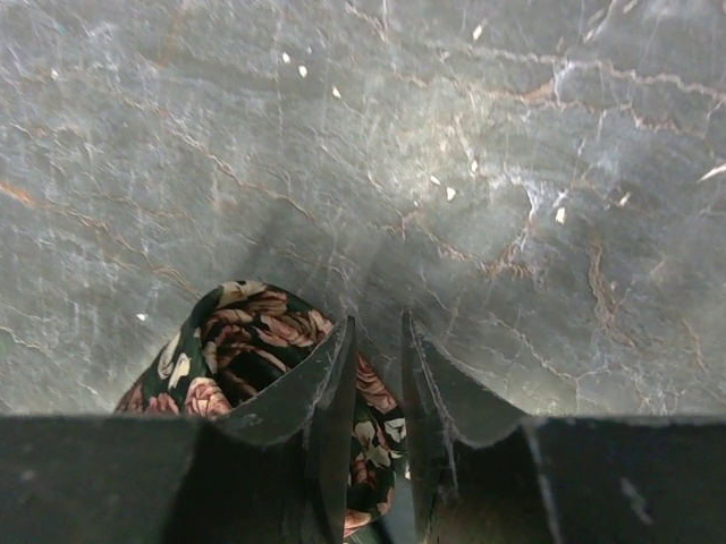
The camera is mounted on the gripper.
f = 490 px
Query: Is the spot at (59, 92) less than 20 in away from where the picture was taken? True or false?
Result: true
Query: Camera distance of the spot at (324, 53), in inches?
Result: That's 5.9 in.
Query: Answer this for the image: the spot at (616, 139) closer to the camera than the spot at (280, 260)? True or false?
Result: true
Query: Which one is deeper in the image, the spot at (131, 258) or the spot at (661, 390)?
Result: The spot at (131, 258) is further.
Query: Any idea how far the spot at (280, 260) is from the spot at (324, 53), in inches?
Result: I get 2.8 in.
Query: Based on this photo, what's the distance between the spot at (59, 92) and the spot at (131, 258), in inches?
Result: About 2.9 in.
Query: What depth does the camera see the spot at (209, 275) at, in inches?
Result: It's 7.7 in away.
